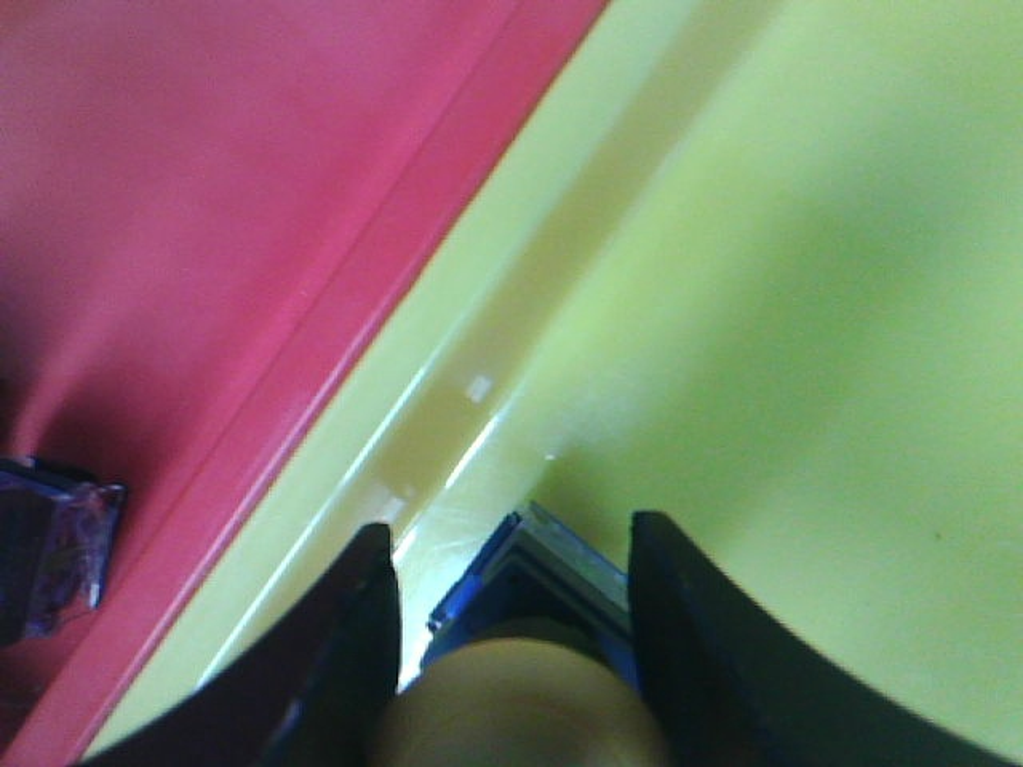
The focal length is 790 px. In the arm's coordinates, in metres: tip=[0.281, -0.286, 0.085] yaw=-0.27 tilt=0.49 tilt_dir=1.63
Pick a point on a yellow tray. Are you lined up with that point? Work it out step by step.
Yellow tray: at (723, 302)
Where the gripper would land: (553, 553)
Error right in the image ≈ 0.036 m
Error up in the image ≈ 0.051 m
Image right, in the arm's axes = (cos(yaw), sin(yaw)) = (cos(-0.27), sin(-0.27)) = (0.964, -0.267)
Image up, in the arm's axes = (-sin(yaw), cos(yaw)) = (0.267, 0.964)
Move = error right × image right + error up × image up = 0.036 × (0.964, -0.267) + 0.051 × (0.267, 0.964) = (0.048, 0.040) m
New position = tip + move = (0.281, -0.286) + (0.048, 0.040) = (0.329, -0.246) m
Distance to move = √(0.048² + 0.040²) = 0.062 m
Lined up (within 0.02 m)? 0.062 ≥ 0.02, so no
